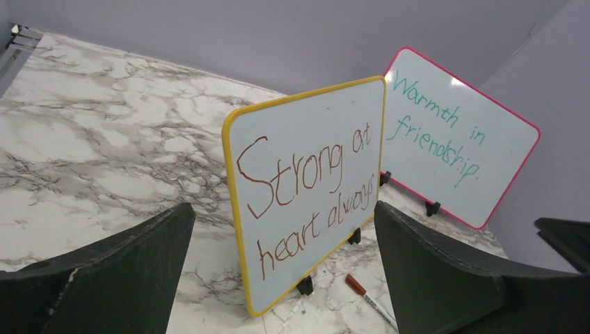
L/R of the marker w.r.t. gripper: right
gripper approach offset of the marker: 105 millimeters
